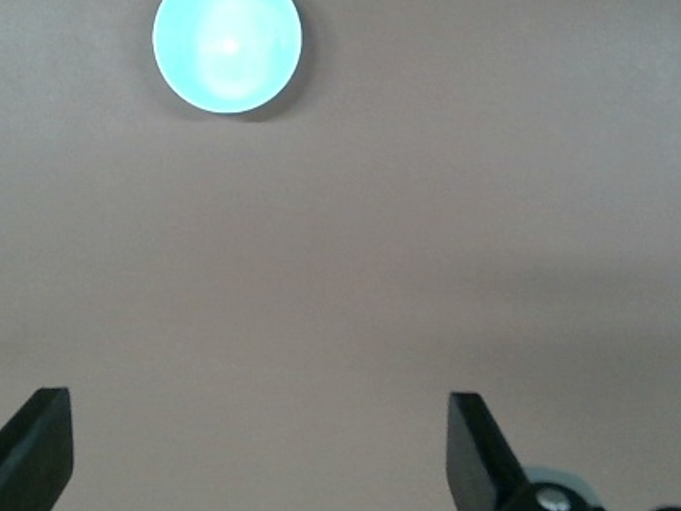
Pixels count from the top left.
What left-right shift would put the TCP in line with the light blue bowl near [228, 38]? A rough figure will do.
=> left by 5 cm
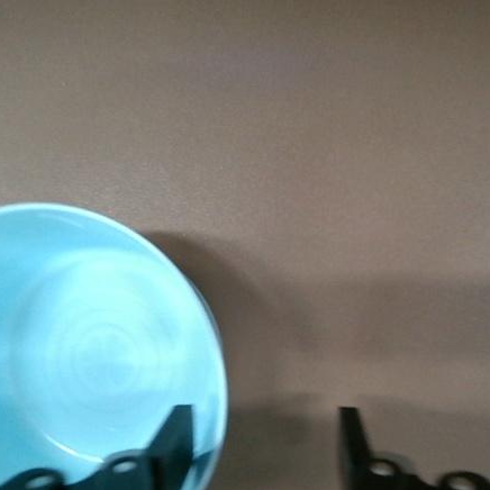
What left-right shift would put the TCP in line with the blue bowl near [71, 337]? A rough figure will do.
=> left by 8 cm
